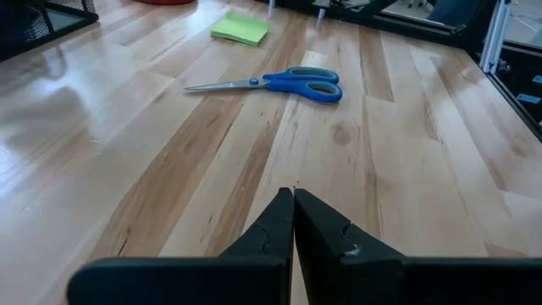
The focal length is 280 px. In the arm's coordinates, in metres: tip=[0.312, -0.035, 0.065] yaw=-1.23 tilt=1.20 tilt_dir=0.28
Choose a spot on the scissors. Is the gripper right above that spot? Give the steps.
Scissors: at (279, 83)
Where the gripper would land: (268, 289)
Offset right in the picture ≈ 0.008 m
Offset up in the picture ≈ 0.233 m
Picture right, in the arm's axes = (cos(yaw), sin(yaw)) = (cos(-1.23), sin(-1.23)) = (0.334, -0.942)
Picture up, in the arm's axes = (-sin(yaw), cos(yaw)) = (0.942, 0.334)
Move = offset right * picture right + offset up * picture up = 0.008 * (0.334, -0.942) + 0.233 * (0.942, 0.334) = (0.222, 0.070) m
Goal = tip + move = (0.312, -0.035) + (0.222, 0.070) = (0.534, 0.035) m
Distance to move = sqrt(0.222^2 + 0.070^2) = 0.233 m
Lined up (within 0.02 m)? 0.233 >= 0.02, so no
